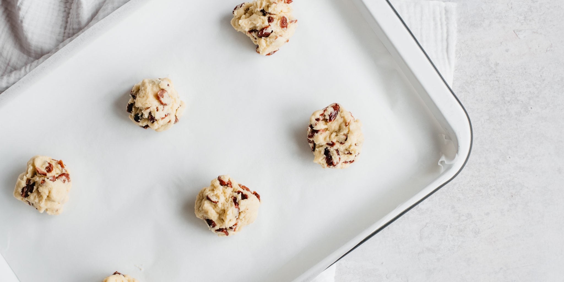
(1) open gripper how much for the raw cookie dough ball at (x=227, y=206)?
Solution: 0.043 m
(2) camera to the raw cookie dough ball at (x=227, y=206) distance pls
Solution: 0.333 m
